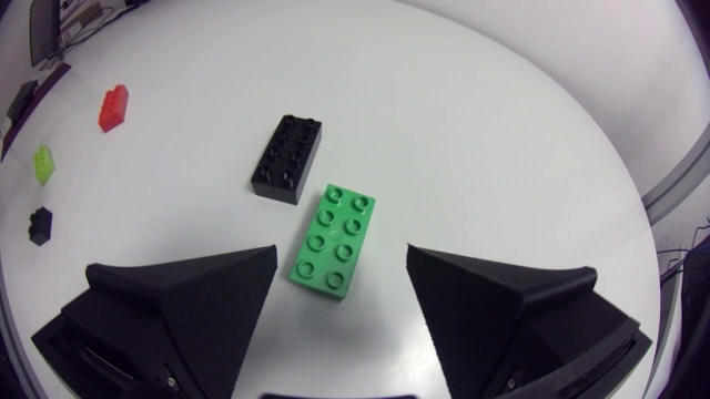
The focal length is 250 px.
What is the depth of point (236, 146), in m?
0.189
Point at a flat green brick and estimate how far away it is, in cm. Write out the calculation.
Location: (334, 241)
Opposite edges: (307, 232), (360, 250)
Span in the image = √((360 - 307)² + (250 - 232)²) = 56 px
Real span ≈ 3.1 cm
Depth = focal length × real span / span in the image = 250 × 3.1 / 56 = 13.8 cm
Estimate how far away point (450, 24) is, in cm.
40.2
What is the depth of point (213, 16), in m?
0.346
